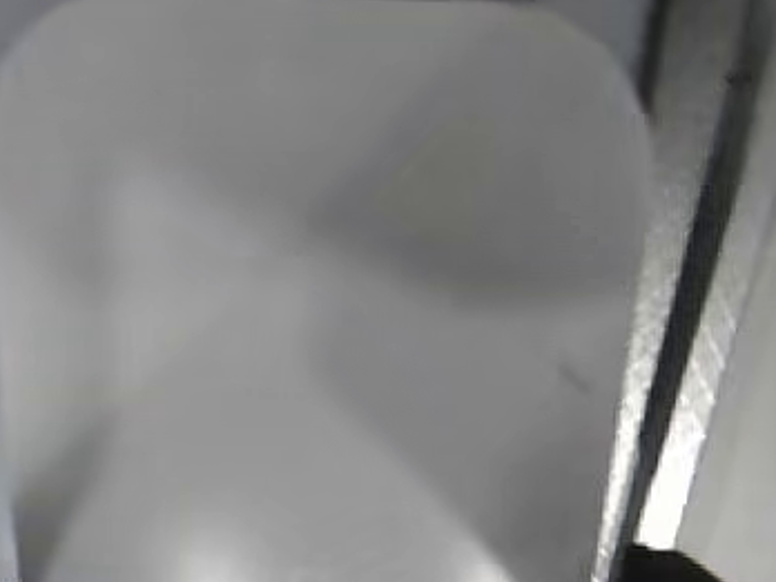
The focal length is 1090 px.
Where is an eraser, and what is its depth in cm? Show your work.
Position in the image: (308, 460)
Edge pixels: (14, 470), (602, 488)
Size in pixels = sqrt((602 - 14)^2 + (488 - 470)^2) = 588 px
Physical size ≈ 6.3 cm
Distance = focal length * physical size / size in pixels = 1090 * 6.3 / 588 = 11.7 cm
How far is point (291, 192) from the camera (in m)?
0.103
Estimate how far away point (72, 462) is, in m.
0.117
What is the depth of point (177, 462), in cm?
11.7
